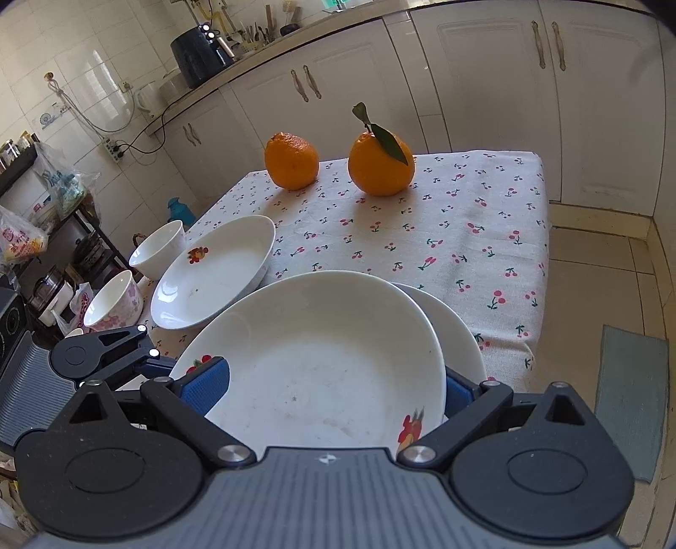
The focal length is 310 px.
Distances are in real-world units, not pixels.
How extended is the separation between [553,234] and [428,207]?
851 millimetres

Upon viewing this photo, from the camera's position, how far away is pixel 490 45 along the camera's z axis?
0.569 metres

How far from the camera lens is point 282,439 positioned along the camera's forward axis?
149 millimetres

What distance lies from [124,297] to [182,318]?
0.358ft

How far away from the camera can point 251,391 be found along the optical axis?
175 millimetres

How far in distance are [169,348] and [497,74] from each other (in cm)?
98.5

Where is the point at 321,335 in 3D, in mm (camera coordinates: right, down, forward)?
(-3, 25, 174)

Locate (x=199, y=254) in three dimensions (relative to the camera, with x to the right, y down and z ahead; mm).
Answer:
(-176, -50, 408)

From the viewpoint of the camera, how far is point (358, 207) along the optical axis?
371 millimetres

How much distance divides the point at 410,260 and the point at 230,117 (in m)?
1.355

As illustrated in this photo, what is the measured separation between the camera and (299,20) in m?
1.128

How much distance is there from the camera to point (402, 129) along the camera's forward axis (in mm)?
943

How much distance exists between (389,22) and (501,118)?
1.441ft

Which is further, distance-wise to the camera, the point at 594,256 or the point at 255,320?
the point at 594,256

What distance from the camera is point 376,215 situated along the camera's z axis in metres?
0.345

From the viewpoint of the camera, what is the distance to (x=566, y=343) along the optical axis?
63.3 cm

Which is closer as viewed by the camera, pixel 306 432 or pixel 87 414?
pixel 87 414

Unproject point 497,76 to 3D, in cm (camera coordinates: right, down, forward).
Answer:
(47.7, -59.8, 63.5)

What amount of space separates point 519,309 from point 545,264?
0.061 m

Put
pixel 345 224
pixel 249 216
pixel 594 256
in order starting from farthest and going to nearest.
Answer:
pixel 594 256
pixel 249 216
pixel 345 224

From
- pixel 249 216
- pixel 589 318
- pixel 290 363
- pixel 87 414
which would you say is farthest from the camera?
pixel 589 318

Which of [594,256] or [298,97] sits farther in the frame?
[298,97]

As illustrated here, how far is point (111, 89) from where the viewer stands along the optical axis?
4.214 feet
